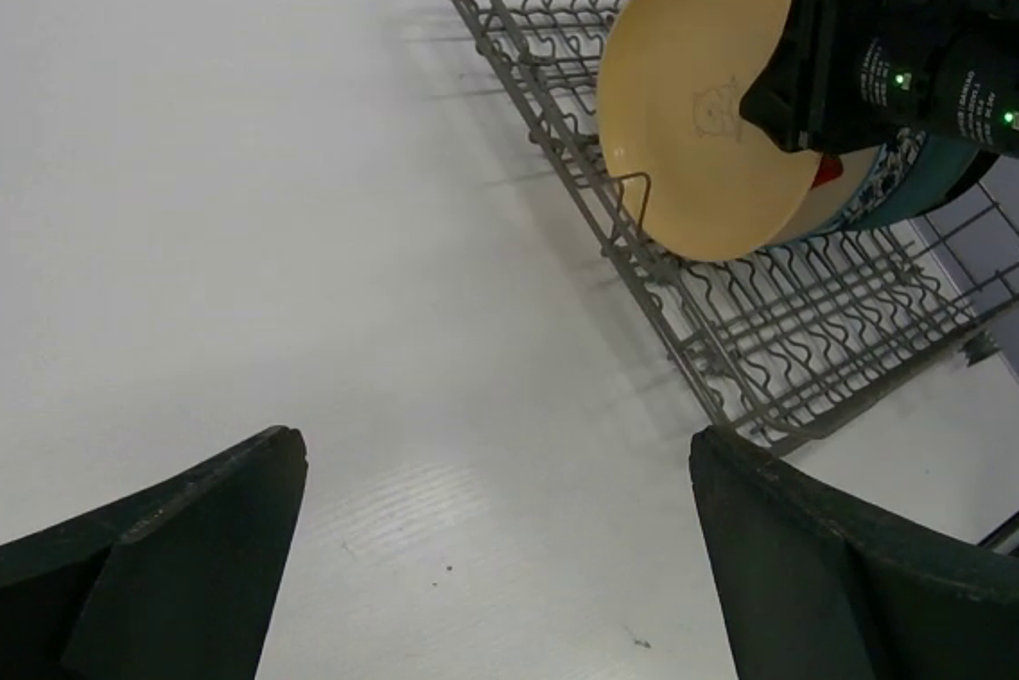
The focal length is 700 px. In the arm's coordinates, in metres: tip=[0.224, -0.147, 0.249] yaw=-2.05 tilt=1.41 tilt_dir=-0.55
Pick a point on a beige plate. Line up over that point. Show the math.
Beige plate: pixel (693, 40)
Spot straight below the gripper: (323, 611)
Offset right in the image ≈ 0.169 m
Offset up in the image ≈ 0.339 m
Image right, in the arm's axes = (cos(yaw), sin(yaw)) = (cos(-2.05), sin(-2.05)) = (-0.461, -0.887)
Image up, in the arm's axes = (-sin(yaw), cos(yaw)) = (0.887, -0.461)
Move = offset right × image right + offset up × image up = 0.169 × (-0.461, -0.887) + 0.339 × (0.887, -0.461) = (0.223, -0.306) m
Target = tip + move = (0.224, -0.147) + (0.223, -0.306) = (0.447, -0.453) m
Length of the move = √(0.223² + (-0.306)²) = 0.379 m
Lined up before moving (within 0.02 m)? 0.379 ≥ 0.02, so no
